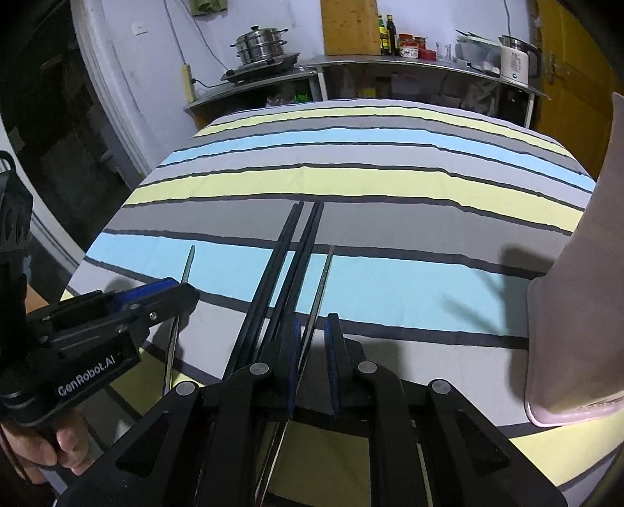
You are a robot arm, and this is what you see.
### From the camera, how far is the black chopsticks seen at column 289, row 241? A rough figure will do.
It's about 17 cm away.

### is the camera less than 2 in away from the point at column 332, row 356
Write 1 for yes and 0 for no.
0

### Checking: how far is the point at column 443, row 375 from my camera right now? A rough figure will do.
Somewhere near 10 cm.

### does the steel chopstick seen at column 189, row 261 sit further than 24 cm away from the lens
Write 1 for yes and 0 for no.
0

